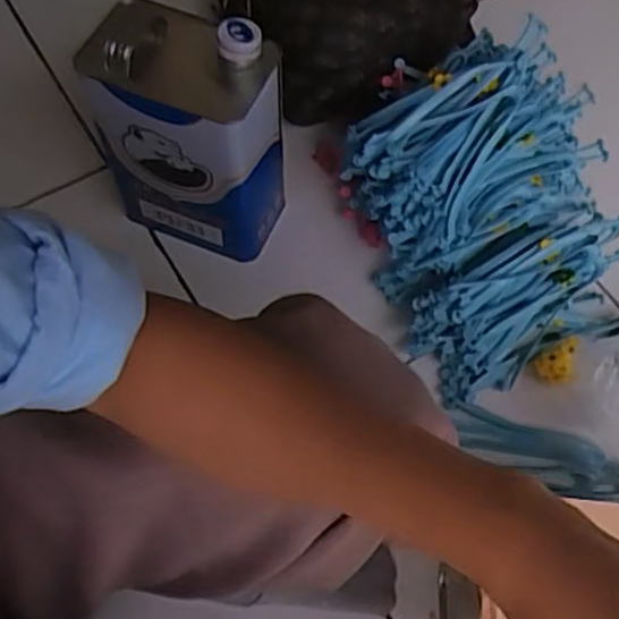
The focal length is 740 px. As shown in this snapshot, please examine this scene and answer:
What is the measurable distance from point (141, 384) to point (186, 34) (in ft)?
1.43

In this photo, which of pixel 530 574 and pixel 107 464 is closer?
pixel 530 574

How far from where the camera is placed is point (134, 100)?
2.102ft

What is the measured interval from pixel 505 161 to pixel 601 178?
18.0 cm

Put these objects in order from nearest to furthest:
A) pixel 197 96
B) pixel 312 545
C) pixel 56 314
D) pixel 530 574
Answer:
pixel 530 574 → pixel 56 314 → pixel 312 545 → pixel 197 96

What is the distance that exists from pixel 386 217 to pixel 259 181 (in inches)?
5.74

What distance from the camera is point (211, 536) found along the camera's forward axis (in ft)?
1.25

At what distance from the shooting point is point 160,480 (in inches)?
14.39

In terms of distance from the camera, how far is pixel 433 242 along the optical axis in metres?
0.75

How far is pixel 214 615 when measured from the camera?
0.68m

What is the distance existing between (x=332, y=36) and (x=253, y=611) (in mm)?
593

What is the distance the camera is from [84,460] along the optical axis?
38.6 centimetres

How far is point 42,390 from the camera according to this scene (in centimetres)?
29.9

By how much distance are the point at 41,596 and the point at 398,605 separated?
1.112 feet

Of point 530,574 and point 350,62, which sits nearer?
point 530,574

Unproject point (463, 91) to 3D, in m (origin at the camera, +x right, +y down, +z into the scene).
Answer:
(0.153, -0.217, 0.729)

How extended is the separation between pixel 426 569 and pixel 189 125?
45.0cm

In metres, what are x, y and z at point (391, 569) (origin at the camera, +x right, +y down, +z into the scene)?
(0.073, 0.231, 0.672)

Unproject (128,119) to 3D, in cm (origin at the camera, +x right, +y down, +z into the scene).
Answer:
(-16.4, -17.2, 66.9)

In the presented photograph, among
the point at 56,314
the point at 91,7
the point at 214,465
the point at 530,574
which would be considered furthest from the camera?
the point at 91,7

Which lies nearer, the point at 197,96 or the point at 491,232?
the point at 197,96

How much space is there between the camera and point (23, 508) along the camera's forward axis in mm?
416

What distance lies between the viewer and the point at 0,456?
16.11 inches
